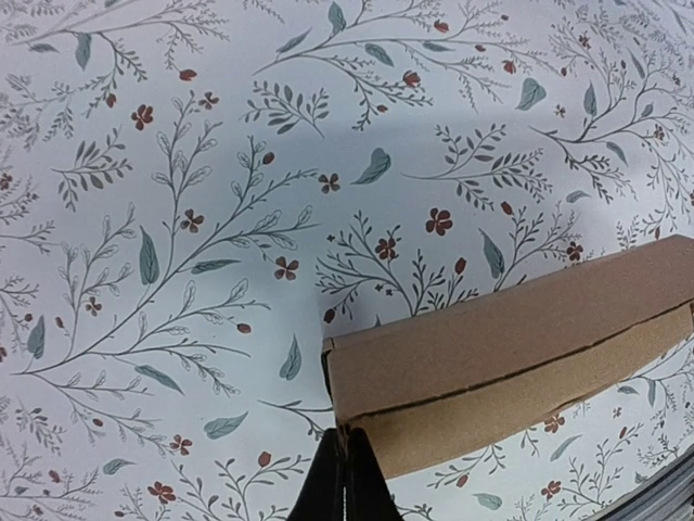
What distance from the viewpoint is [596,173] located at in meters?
0.226

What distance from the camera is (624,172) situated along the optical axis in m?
0.228

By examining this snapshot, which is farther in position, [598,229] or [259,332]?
[598,229]

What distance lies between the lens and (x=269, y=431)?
203 millimetres

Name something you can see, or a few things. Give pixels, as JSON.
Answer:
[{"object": "box", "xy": [510, 347]}]

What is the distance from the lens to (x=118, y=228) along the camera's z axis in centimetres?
19.9

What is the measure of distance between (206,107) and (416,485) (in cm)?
27.6

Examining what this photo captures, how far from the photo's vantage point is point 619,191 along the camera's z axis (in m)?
0.227

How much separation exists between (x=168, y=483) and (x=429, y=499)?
6.95 inches

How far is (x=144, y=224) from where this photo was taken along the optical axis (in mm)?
200

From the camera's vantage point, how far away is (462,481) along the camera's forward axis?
211 millimetres

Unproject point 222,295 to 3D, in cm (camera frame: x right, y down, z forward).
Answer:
(-6.9, 2.4, 20.3)

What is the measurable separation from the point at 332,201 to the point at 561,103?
0.610ft

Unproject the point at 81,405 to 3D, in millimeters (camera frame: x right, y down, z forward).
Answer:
(-177, 102, 192)

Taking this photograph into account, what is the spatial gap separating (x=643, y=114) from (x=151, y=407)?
44.2cm

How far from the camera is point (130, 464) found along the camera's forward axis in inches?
7.63

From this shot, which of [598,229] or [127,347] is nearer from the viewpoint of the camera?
[127,347]
